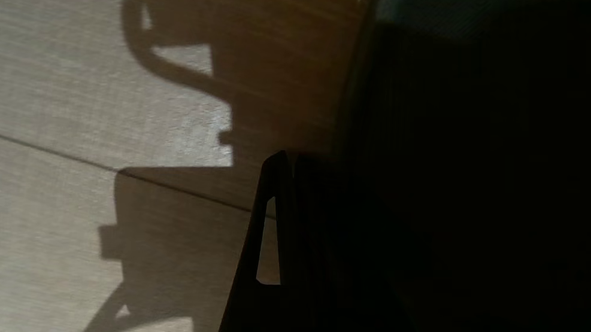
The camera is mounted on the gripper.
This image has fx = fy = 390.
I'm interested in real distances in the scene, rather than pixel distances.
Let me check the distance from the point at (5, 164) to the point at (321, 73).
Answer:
0.086 metres
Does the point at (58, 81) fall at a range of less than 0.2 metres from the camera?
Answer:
yes
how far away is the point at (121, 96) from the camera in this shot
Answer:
0.094 metres
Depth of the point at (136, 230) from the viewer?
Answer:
0.103 metres
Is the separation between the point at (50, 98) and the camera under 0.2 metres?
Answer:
yes
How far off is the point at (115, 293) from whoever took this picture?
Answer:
0.106 metres
